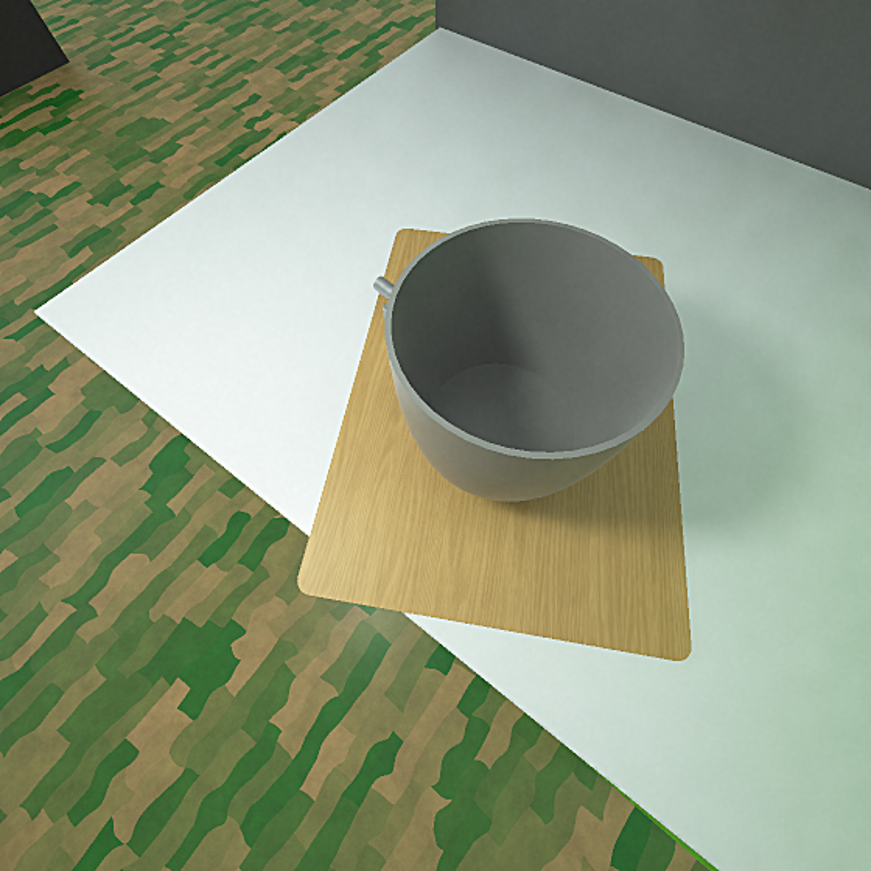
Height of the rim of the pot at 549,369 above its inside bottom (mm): 174
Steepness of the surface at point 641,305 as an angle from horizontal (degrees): 89
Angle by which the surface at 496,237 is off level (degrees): 90
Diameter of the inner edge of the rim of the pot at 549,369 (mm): 208
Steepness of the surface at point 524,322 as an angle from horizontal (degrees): 80
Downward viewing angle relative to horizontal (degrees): 65
